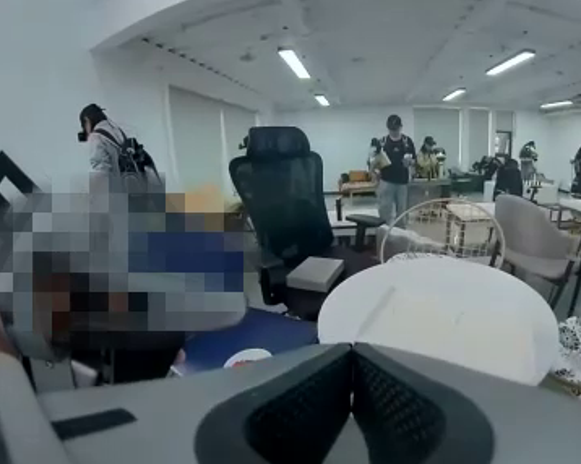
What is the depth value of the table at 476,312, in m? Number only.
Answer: 0.29
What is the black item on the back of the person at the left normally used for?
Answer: Carrying belongings
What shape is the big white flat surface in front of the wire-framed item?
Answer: Round, like a disc
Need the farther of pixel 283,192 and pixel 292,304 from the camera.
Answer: pixel 283,192
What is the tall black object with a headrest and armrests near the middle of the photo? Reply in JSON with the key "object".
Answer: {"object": "office chair"}
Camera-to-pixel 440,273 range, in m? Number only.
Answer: 0.56
